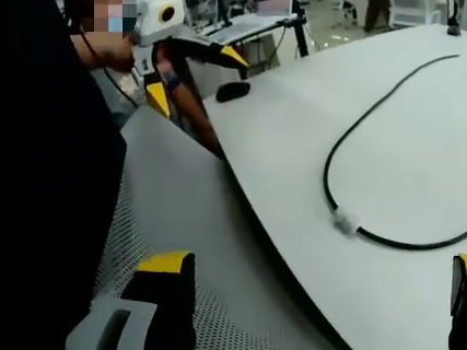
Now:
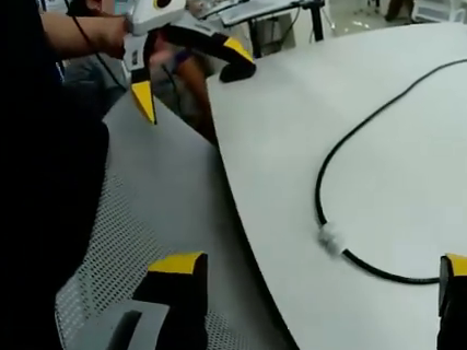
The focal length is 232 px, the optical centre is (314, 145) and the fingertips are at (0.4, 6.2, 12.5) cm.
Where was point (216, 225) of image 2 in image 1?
[231, 227]
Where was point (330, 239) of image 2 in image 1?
[343, 220]
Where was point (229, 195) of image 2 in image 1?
[242, 197]
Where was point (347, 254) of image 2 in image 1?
[361, 231]
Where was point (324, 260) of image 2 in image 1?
[340, 240]
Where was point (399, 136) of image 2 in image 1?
[392, 128]
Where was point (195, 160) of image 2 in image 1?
[204, 172]
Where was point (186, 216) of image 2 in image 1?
[204, 218]
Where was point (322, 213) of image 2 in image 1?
[332, 199]
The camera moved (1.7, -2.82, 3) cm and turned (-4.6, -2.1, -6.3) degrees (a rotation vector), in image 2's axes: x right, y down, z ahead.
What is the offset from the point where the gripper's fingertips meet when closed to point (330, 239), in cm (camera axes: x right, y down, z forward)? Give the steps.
Match in image 1: (343, 220)
Lens distortion: small
Without the rotation = (343, 220) rotated by (4.6, 2.1, 6.3) degrees = (344, 203)
Parallax in y = 203 - 239 = -36 px
Pixels from centre = 203 - 145 = 58 px
Depth = (focal length × move down - pixels from centre × move ahead) / parallax = (232 × (-2.82) - 58 × 3) / (-36) = (-654.24 - 174) / (-36) = -828.24 / (-36) = 23.0 cm
Right of the camera ≈ 1.7 cm
Down from the camera ≈ 10.0 cm
From the fingertips = (right, down, depth) - fingertips = (1.7, 10.0, 23.0) - (0.4, 6.2, 12.5) = (1.3, 3.8, 10.5) cm
Between the fingers? no
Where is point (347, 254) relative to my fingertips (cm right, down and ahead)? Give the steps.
Match in image 1: (361, 231)
Lens distortion: too large to triangulate
Estimated depth ≈ 21.0 cm
Right of the camera ≈ 3.2 cm
Down from the camera ≈ 10.8 cm
From the fingertips = (right, down, depth) - fingertips = (3.2, 10.8, 21.0) - (0.4, 6.2, 12.5) = (2.8, 4.6, 8.5) cm
Between the fingers? no
